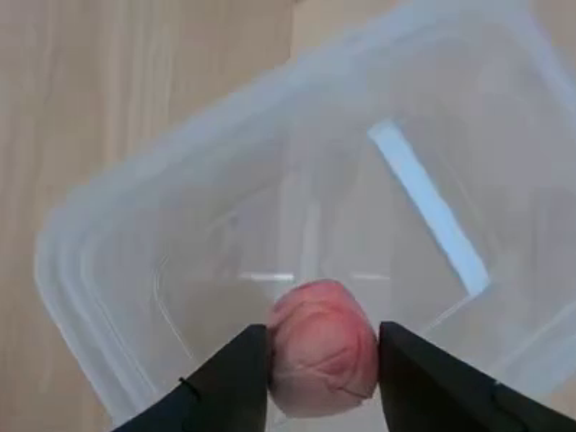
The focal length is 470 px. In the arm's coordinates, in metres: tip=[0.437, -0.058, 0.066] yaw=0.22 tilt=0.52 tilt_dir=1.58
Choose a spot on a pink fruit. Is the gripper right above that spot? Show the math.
Pink fruit: pixel (324, 338)
Spot straight below the gripper: (321, 341)
Error right in the picture ≈ -0.002 m
Error up in the picture ≈ 0.001 m
Picture right, in the arm's axes = (cos(yaw), sin(yaw)) = (cos(0.22), sin(0.22)) = (0.976, 0.218)
Picture up, in the arm's axes = (-sin(yaw), cos(yaw)) = (-0.218, 0.976)
Move = error right * picture right + error up * picture up = -0.002 * (0.976, 0.218) + 0.001 * (-0.218, 0.976) = (-0.002, 0.001) m
New position = tip + move = (0.437, -0.058) + (-0.002, 0.001) = (0.435, -0.057) m
Distance to move = sqrt((-0.002)^2 + 0.001^2) = 0.002 m
Lined up (within 0.02 m)? 0.002 < 0.02, so yes
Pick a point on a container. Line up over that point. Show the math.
Container: pixel (407, 171)
Spot straight below the gripper: (321, 341)
Error right in the picture ≈ 0.052 m
Error up in the picture ≈ 0.069 m
Picture right, in the arm's axes = (cos(yaw), sin(yaw)) = (cos(0.22), sin(0.22)) = (0.976, 0.218)
Picture up, in the arm's axes = (-sin(yaw), cos(yaw)) = (-0.218, 0.976)
Move = error right * picture right + error up * picture up = 0.052 * (0.976, 0.218) + 0.069 * (-0.218, 0.976) = (0.036, 0.079) m
New position = tip + move = (0.437, -0.058) + (0.036, 0.079) = (0.473, 0.021) m
Distance to move = sqrt(0.036^2 + 0.079^2) = 0.087 m
Lined up to begin with (within 0.02 m)? 0.087 >= 0.02, so no
